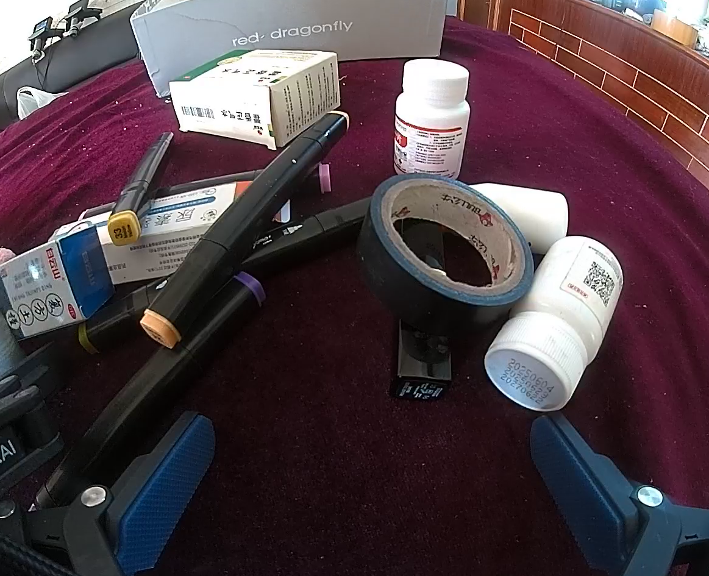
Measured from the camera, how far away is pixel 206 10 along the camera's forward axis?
22.9cm

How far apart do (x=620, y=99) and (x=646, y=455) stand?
2.883 feet

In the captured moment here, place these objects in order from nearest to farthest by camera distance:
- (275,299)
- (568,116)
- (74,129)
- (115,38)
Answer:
(275,299)
(568,116)
(74,129)
(115,38)

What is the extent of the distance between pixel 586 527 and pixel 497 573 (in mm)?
32

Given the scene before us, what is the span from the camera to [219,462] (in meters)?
0.100

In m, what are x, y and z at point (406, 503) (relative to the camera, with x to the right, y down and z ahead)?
(0.014, 0.059, 0.090)

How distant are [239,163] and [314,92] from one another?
0.065 meters

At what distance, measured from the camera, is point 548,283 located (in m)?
0.104

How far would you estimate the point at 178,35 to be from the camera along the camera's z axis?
242 mm

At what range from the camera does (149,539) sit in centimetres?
5.9

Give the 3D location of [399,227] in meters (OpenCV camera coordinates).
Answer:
(0.016, -0.022, 0.132)

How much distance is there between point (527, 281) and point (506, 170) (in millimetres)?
109

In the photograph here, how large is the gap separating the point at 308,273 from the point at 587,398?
113mm

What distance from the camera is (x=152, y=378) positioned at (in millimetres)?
104

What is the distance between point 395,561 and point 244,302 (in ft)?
0.309

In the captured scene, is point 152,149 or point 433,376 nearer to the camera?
point 433,376

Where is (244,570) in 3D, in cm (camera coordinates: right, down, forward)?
(-3.2, 7.7, 7.8)

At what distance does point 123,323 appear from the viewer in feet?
0.394

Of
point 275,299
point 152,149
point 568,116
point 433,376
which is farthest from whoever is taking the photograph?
point 568,116

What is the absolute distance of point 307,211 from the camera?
0.167 meters

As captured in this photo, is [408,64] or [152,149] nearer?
[408,64]

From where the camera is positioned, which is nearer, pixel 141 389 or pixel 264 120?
pixel 141 389

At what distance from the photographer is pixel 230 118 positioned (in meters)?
0.208
